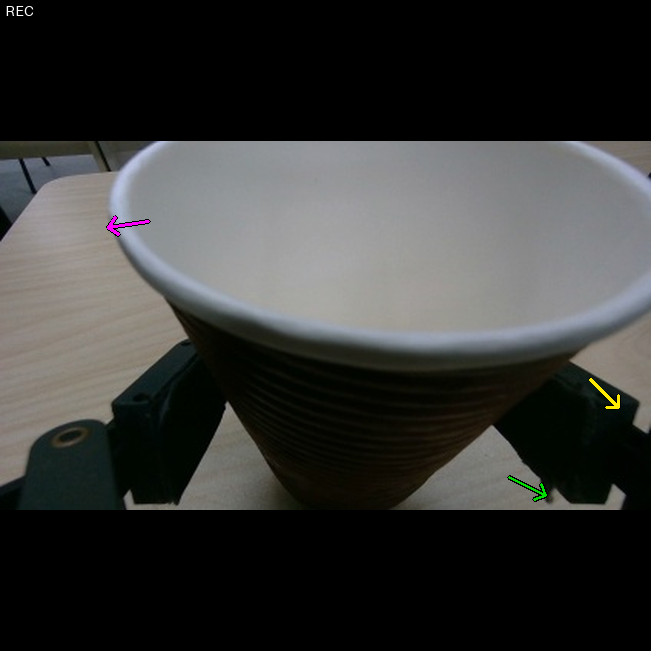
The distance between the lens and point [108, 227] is 10.1 inches.
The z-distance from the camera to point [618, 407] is 2.5 inches.
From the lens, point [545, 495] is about 4.8 inches away.
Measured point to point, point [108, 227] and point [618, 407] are 12.2 inches apart.
